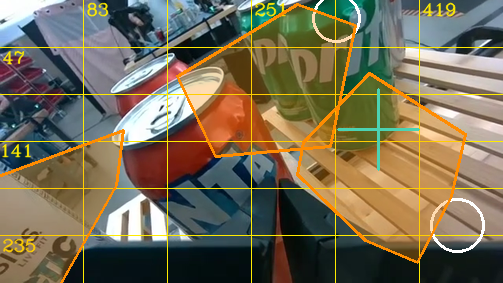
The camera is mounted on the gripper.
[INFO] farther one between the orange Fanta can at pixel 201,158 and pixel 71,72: pixel 71,72
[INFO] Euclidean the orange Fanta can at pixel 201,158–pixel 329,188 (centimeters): 14
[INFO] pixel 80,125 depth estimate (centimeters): 441
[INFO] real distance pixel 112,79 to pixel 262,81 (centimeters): 287
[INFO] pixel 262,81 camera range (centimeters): 227
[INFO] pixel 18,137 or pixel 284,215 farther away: pixel 18,137
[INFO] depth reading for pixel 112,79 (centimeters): 395
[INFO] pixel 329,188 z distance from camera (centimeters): 21
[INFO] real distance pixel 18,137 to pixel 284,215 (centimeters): 299
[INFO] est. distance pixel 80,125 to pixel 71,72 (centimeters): 97
